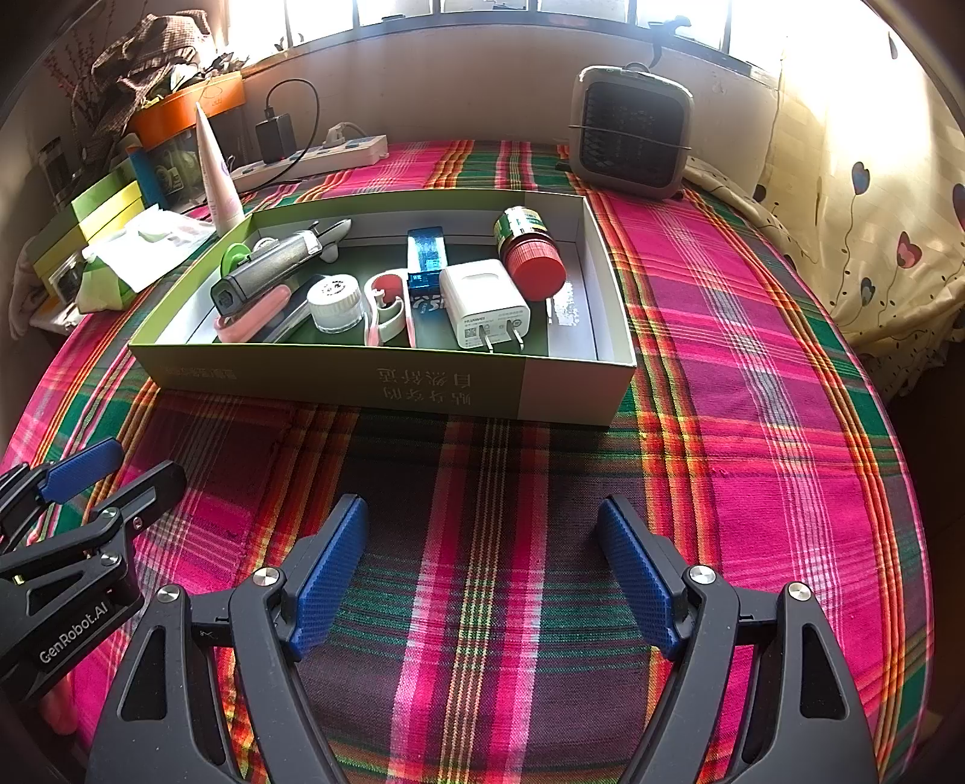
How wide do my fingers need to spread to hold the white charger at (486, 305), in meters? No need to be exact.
~0.03m
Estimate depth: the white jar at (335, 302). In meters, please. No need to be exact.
~0.16m
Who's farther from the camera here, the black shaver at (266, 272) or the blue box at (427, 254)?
the blue box
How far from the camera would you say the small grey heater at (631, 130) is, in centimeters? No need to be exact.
~25cm
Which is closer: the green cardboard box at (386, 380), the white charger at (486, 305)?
the green cardboard box
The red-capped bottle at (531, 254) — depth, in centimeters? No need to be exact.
~16cm
